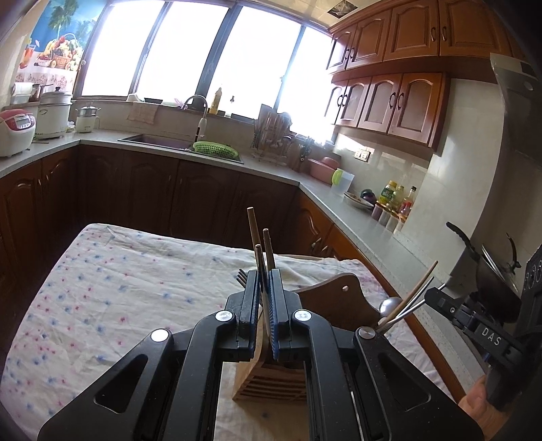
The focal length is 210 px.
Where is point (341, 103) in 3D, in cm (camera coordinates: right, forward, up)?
(61.4, 132.2, 90.4)

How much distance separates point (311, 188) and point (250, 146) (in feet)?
1.896

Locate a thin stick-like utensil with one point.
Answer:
[260, 263]

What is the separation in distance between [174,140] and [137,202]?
22.48 inches

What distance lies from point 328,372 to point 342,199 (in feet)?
4.046

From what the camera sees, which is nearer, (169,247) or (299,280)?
(169,247)

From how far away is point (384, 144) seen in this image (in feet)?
3.896

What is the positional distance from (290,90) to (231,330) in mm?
1984

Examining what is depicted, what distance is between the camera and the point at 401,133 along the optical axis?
2.590ft

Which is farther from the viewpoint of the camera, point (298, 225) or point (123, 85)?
point (123, 85)

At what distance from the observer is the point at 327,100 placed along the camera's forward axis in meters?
1.521

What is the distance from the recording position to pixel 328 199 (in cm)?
103.7

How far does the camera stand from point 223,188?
116.9 cm

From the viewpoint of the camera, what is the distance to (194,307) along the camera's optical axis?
0.307 m

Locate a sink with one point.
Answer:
(159,141)

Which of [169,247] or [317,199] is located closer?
[169,247]

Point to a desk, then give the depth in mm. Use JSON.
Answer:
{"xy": [112, 295], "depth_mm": 256}

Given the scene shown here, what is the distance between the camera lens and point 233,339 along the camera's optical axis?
7.2 centimetres

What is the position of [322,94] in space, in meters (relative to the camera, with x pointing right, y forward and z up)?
(0.572, 1.607, 1.175)

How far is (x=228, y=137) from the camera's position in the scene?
1508 mm

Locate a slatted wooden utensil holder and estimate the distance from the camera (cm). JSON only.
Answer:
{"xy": [268, 383], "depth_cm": 15.8}
